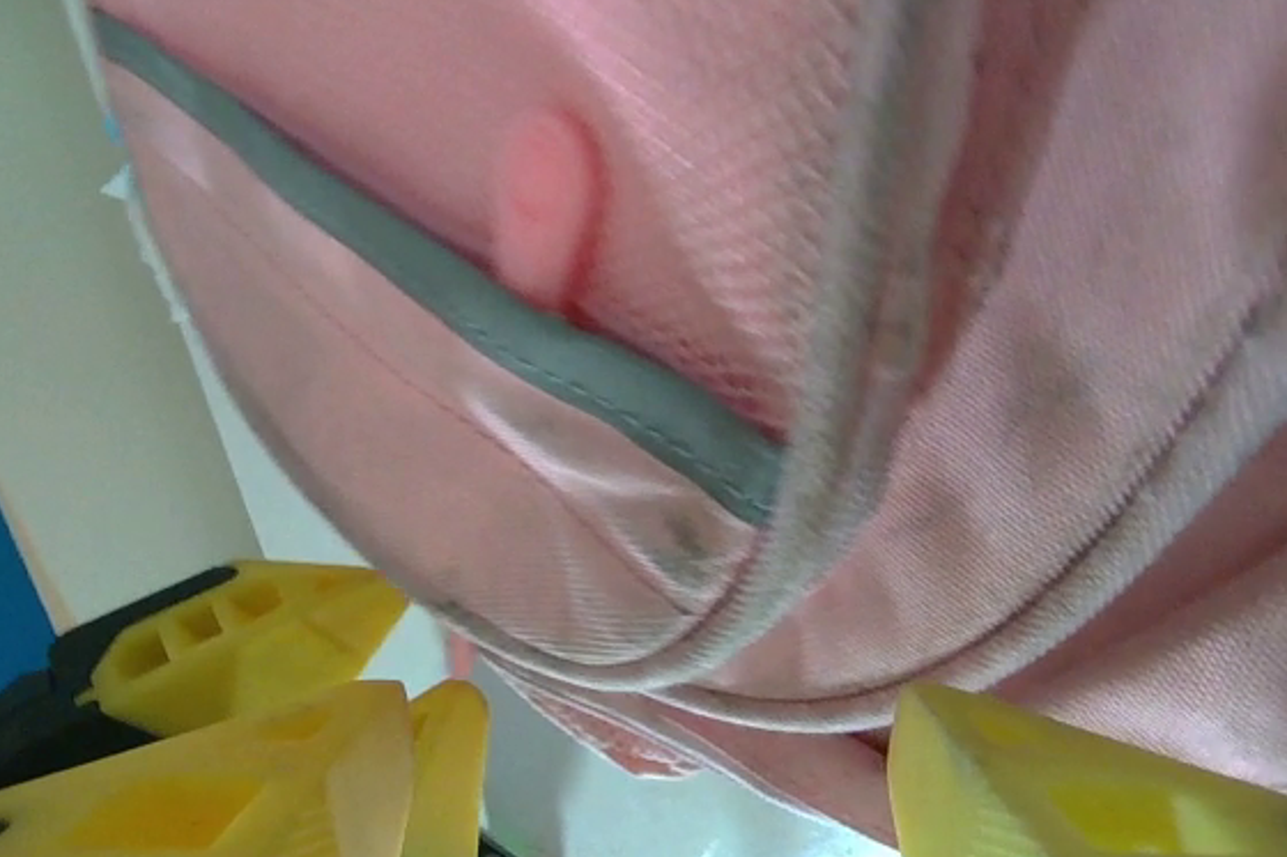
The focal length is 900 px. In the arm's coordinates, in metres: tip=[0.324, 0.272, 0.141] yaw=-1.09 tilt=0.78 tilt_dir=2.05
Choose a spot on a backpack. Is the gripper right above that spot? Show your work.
Backpack: pixel (697, 426)
Going straight down, the gripper lands at: (861, 566)
Error right in the image ≈ -0.014 m
Error up in the image ≈ 0.022 m
Image right, in the arm's axes = (cos(yaw), sin(yaw)) = (cos(-1.09), sin(-1.09)) = (0.462, -0.887)
Image up, in the arm's axes = (-sin(yaw), cos(yaw)) = (0.887, 0.462)
Move = error right × image right + error up × image up = -0.014 × (0.462, -0.887) + 0.022 × (0.887, 0.462) = (0.013, 0.023) m
Goal = tip + move = (0.324, 0.272) + (0.013, 0.023) = (0.337, 0.295) m
Length of the move = √(0.013² + 0.023²) = 0.026 m
Lined up (within 0.02 m)? 0.026 ≥ 0.02, so no
